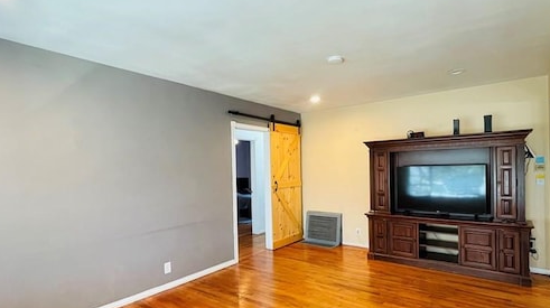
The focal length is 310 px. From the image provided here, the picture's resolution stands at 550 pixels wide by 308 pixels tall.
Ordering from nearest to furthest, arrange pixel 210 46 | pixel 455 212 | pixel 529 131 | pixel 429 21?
pixel 429 21 < pixel 210 46 < pixel 529 131 < pixel 455 212

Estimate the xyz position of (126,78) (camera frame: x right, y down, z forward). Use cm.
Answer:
(-160, -80, 349)

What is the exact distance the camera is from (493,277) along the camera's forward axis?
3.56m

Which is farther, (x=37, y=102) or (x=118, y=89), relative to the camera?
(x=118, y=89)

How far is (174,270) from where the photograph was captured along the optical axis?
3.78 meters

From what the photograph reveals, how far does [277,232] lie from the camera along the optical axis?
212 inches

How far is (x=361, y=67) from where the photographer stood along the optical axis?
11.2 ft

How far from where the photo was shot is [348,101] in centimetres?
509

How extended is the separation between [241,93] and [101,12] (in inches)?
93.1

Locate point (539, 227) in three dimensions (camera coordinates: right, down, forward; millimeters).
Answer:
(3399, 950, 3709)

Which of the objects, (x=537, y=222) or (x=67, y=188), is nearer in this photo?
(x=67, y=188)

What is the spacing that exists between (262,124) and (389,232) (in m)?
2.63

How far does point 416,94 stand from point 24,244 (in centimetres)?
500

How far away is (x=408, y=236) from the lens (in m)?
4.23

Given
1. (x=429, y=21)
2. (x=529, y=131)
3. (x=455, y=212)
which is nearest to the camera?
(x=429, y=21)

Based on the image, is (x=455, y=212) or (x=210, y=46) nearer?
(x=210, y=46)

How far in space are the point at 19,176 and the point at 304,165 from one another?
428 centimetres

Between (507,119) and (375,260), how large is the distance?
2.66 m

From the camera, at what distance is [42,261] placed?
2.81 metres

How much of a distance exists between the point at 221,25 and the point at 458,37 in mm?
1989

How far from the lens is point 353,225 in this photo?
536 centimetres

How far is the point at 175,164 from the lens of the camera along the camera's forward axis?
3.87 meters

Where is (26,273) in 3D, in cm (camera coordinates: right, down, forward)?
(-211, 103, 272)
